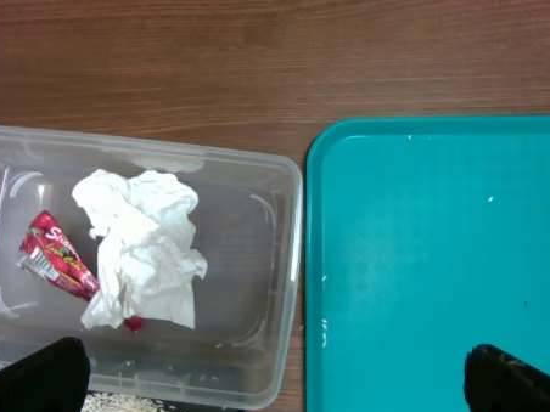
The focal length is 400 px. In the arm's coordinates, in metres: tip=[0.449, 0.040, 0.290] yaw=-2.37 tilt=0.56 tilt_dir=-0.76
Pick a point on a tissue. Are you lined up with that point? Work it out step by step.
Tissue: at (138, 207)
Going straight down, the gripper lands at: (284, 293)
Error right in the image: about -0.130 m
Error up in the image: about 0.070 m
Image right, in the arm's axes = (cos(yaw), sin(yaw)) = (cos(-2.37), sin(-2.37)) = (-0.717, -0.697)
Image up, in the arm's axes = (-sin(yaw), cos(yaw)) = (0.697, -0.717)
Move = error right * image right + error up * image up = -0.130 * (-0.717, -0.697) + 0.070 * (0.697, -0.717) = (0.142, 0.040) m
Goal = tip + move = (0.449, 0.040) + (0.142, 0.040) = (0.591, 0.080) m
Length of the move = sqrt(0.142^2 + 0.040^2) = 0.148 m
Lined up (within 0.02 m)? 0.148 >= 0.02, so no
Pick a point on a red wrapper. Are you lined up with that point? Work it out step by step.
Red wrapper: at (51, 261)
Going straight down, the gripper lands at: (284, 293)
Error right in the image: about -0.209 m
Error up in the image: about 0.020 m
Image right, in the arm's axes = (cos(yaw), sin(yaw)) = (cos(-2.37), sin(-2.37)) = (-0.717, -0.697)
Image up, in the arm's axes = (-sin(yaw), cos(yaw)) = (0.697, -0.717)
Move = error right * image right + error up * image up = -0.209 * (-0.717, -0.697) + 0.020 * (0.697, -0.717) = (0.164, 0.131) m
Goal = tip + move = (0.449, 0.040) + (0.164, 0.131) = (0.613, 0.171) m
Length of the move = sqrt(0.164^2 + 0.131^2) = 0.210 m
Lined up (within 0.02 m)? 0.210 >= 0.02, so no
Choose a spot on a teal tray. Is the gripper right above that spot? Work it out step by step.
Teal tray: at (470, 210)
Going straight down, the gripper lands at: (284, 293)
Error right in the image: about 0.180 m
Error up in the image: about 0.073 m
Image right, in the arm's axes = (cos(yaw), sin(yaw)) = (cos(-2.37), sin(-2.37)) = (-0.717, -0.697)
Image up, in the arm's axes = (-sin(yaw), cos(yaw)) = (0.697, -0.717)
Move = error right * image right + error up * image up = 0.180 * (-0.717, -0.697) + 0.073 * (0.697, -0.717) = (-0.078, -0.178) m
Goal = tip + move = (0.449, 0.040) + (-0.078, -0.178) = (0.371, -0.138) m
Length of the move = sqrt((-0.078)^2 + (-0.178)^2) = 0.194 m
Lined up (within 0.02 m)? 0.194 >= 0.02, so no
